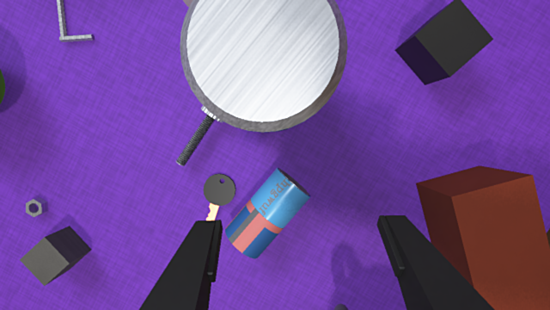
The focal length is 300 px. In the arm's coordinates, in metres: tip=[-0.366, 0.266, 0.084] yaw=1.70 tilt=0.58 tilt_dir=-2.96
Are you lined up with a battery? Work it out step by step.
Battery: at (266, 213)
Where the gripper would land: (291, 175)
Offset right in the picture ≈ -0.019 m
Offset up in the picture ≈ -0.022 m
Picture right, in the arm's axes = (cos(yaw), sin(yaw)) = (cos(1.70), sin(1.70)) = (-0.129, 0.992)
Picture up, in the arm's axes = (-sin(yaw), cos(yaw)) = (-0.992, -0.129)
Move = offset right · picture right + offset up · picture up = -0.019 · (-0.129, 0.992) + (-0.022) · (-0.992, -0.129) = (0.024, -0.016) m
Goal = tip + move = (-0.366, 0.266) + (0.024, -0.016) = (-0.342, 0.250) m
Distance to move = √(0.024² + (-0.016)²) = 0.029 m
Lined up (within 0.02 m)? 0.029 ≥ 0.02, so no
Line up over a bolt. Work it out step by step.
Bolt: at (197, 137)
Where the gripper would land: (291, 175)
Offset right in the picture ≈ -0.070 m
Offset up in the picture ≈ 0.032 m
Picture right, in the arm's axes = (cos(yaw), sin(yaw)) = (cos(1.70), sin(1.70)) = (-0.129, 0.992)
Picture up, in the arm's axes = (-sin(yaw), cos(yaw)) = (-0.992, -0.129)
Move = offset right · picture right + offset up · picture up = -0.070 · (-0.129, 0.992) + 0.032 · (-0.992, -0.129) = (-0.023, -0.074) m
Goal = tip + move = (-0.366, 0.266) + (-0.023, -0.074) = (-0.389, 0.192) m
Distance to move = √((-0.023)² + (-0.074)²) = 0.077 m
Already lined up (within 0.02 m)? 0.077 ≥ 0.02, so no
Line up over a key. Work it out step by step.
Key: at (218, 193)
Where the gripper would land: (291, 175)
Offset right in the picture ≈ -0.058 m
Offset up in the picture ≈ -0.013 m
Picture right, in the arm's axes = (cos(yaw), sin(yaw)) = (cos(1.70), sin(1.70)) = (-0.129, 0.992)
Picture up, in the arm's axes = (-sin(yaw), cos(yaw)) = (-0.992, -0.129)
Move = offset right · picture right + offset up · picture up = -0.058 · (-0.129, 0.992) + (-0.013) · (-0.992, -0.129) = (0.020, -0.056) m
Goal = tip + move = (-0.366, 0.266) + (0.020, -0.056) = (-0.346, 0.210) m
Distance to move = √(0.020² + (-0.056)²) = 0.059 m
Already lined up (within 0.02 m)? 0.059 ≥ 0.02, so no
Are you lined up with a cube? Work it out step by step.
Cube: at (444, 43)
Where the gripper would land: (291, 175)
Offset right in the picture ≈ 0.100 m
Offset up in the picture ≈ 0.089 m
Picture right, in the arm's axes = (cos(yaw), sin(yaw)) = (cos(1.70), sin(1.70)) = (-0.129, 0.992)
Picture up, in the arm's axes = (-sin(yaw), cos(yaw)) = (-0.992, -0.129)
Move = offset right · picture right + offset up · picture up = 0.100 · (-0.129, 0.992) + 0.089 · (-0.992, -0.129) = (-0.101, 0.088) m
Goal = tip + move = (-0.366, 0.266) + (-0.101, 0.088) = (-0.467, 0.354) m
Distance to move = √((-0.101)² + 0.088²) = 0.134 m
Lined up (within 0.02 m)? 0.134 ≥ 0.02, so no
